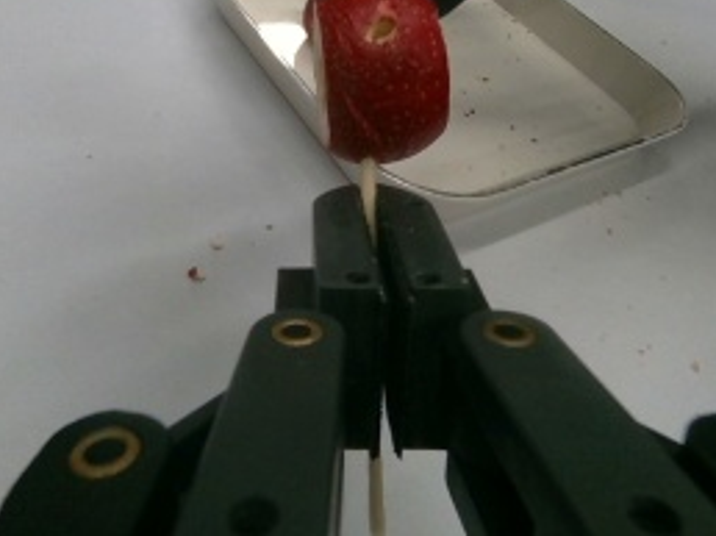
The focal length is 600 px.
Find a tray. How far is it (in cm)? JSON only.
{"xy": [564, 101], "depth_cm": 23.7}
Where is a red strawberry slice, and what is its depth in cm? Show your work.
Position in the image: (381, 56)
Edges: (318, 78), (445, 63)
Apparent size = √((445 - 318)² + (78 - 63)²) = 128 px
Physical size ≈ 1.9 cm
Depth = focal length × physical size / apparent size = 600 × 1.9 / 128 = 8.9 cm
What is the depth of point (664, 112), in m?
0.229
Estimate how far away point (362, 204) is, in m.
0.099
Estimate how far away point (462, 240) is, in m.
0.177
